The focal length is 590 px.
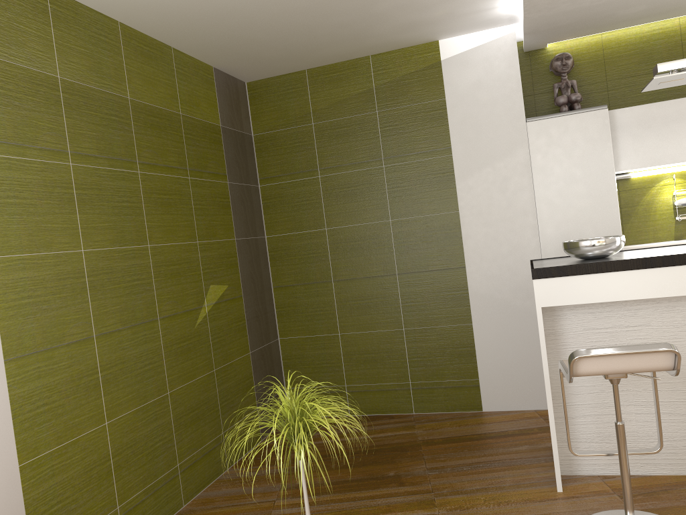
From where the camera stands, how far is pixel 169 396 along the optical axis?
337 cm

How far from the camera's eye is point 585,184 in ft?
13.5

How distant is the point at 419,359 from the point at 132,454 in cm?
225

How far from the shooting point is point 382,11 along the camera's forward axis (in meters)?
3.65

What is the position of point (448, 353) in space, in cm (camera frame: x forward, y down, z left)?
(446, 72, -79)

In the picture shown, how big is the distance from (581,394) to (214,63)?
321 centimetres

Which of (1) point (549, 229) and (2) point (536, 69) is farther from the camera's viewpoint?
(2) point (536, 69)

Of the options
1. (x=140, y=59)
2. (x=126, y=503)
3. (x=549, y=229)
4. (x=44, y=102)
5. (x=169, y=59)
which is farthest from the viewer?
(x=549, y=229)

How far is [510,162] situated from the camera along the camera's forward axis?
4247mm

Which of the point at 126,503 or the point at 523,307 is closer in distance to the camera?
the point at 126,503

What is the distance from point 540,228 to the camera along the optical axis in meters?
4.22

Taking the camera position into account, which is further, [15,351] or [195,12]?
[195,12]

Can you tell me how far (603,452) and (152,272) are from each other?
2476 millimetres

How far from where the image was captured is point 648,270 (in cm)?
281

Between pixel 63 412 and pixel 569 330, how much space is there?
8.17 ft

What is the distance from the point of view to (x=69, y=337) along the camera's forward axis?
270cm

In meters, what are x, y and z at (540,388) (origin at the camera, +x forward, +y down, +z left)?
(4.29, 0.94, -1.42)

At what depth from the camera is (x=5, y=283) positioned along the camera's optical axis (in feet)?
7.88

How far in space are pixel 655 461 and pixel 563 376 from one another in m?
0.84

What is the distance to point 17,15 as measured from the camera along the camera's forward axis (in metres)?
2.61

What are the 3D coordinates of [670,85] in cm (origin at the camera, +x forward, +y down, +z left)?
(312, -90, -172)

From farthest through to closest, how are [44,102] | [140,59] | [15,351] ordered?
[140,59]
[44,102]
[15,351]

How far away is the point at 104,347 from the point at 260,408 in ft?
3.45
